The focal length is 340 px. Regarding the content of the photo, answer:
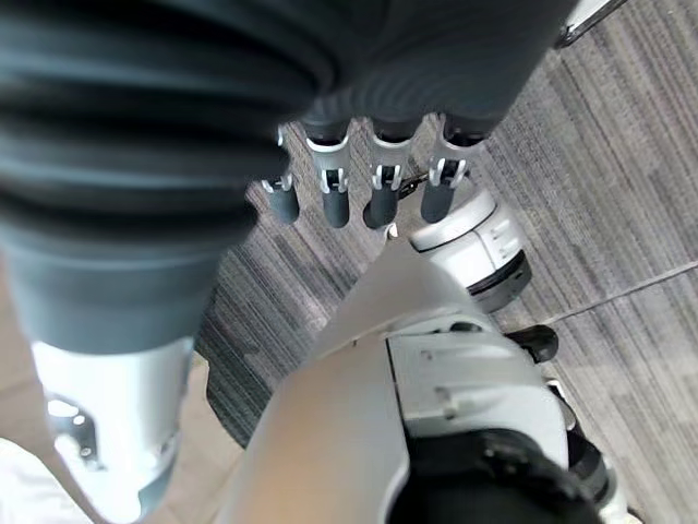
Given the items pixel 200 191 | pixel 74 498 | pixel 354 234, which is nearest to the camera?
pixel 200 191

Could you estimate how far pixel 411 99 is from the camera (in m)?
0.08

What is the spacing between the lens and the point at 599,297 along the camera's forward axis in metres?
0.53

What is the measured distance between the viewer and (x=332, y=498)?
0.242 feet

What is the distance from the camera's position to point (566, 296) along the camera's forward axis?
544mm

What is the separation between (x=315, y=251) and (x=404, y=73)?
1.942ft

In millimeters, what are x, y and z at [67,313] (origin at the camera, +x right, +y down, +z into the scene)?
(-43, 6, 55)

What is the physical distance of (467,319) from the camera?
0.12 meters

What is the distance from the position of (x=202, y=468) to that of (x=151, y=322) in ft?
1.88

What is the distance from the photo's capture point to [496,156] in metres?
0.50

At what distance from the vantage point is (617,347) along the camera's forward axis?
1.790ft

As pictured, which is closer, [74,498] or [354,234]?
[74,498]

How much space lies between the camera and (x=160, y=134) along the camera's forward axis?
0.151ft

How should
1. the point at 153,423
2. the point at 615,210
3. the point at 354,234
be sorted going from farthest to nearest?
the point at 354,234 > the point at 615,210 > the point at 153,423

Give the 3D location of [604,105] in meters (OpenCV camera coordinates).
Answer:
(0.346, -0.223, 0.438)

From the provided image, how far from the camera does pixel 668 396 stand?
54.5cm

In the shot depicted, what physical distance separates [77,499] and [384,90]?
0.55m

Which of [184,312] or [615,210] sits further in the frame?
[615,210]

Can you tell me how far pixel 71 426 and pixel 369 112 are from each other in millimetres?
96

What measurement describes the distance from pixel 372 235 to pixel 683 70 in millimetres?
442

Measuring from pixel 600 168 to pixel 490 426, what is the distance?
0.53 m

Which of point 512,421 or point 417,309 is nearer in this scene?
point 512,421

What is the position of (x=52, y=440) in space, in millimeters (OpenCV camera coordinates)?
(-354, 202, 431)
